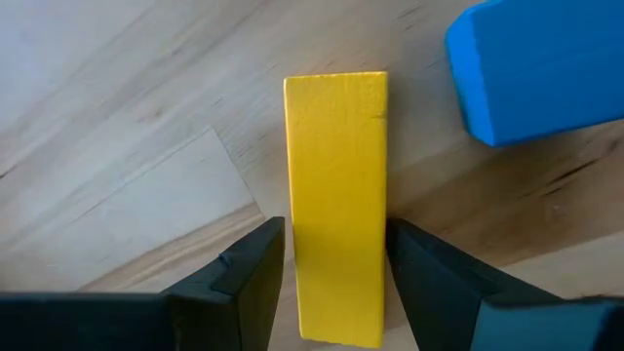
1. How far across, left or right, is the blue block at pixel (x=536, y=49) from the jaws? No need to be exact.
3 cm to the right
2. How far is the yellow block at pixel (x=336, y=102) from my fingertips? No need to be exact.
about 5 cm
